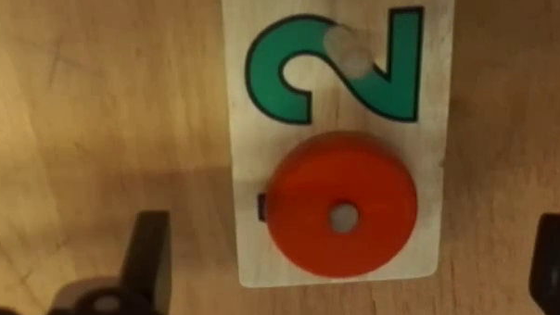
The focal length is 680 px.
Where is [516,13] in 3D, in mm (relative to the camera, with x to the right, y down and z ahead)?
(58, -36, 173)

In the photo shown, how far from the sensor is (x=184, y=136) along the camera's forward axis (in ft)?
0.579

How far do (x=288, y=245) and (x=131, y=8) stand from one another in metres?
0.070

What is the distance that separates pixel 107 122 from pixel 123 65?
0.016m

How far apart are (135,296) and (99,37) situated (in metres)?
0.075

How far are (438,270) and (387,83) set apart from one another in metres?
0.060

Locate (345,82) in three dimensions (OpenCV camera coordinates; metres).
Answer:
(0.016, -0.019, 0.173)

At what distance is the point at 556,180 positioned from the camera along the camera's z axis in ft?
0.629

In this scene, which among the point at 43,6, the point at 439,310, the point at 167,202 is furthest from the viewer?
the point at 439,310

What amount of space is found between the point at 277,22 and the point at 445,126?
0.168 feet

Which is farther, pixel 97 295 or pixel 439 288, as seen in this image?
pixel 439 288

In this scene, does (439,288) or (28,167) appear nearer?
(28,167)

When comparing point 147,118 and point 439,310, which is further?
point 439,310

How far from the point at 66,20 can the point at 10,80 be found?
0.021 metres

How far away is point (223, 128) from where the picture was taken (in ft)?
0.581

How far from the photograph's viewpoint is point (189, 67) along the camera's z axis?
0.557 feet

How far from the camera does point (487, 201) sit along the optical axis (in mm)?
192

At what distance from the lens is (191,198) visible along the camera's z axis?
184 millimetres

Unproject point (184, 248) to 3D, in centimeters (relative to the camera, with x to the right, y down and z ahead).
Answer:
(-2.7, 2.6, 18.9)

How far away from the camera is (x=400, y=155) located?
17.5 cm

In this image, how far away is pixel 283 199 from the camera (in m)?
0.167

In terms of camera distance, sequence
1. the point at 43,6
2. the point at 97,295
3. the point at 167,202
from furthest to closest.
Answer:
the point at 167,202 > the point at 43,6 > the point at 97,295

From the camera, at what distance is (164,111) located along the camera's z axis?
0.174 meters
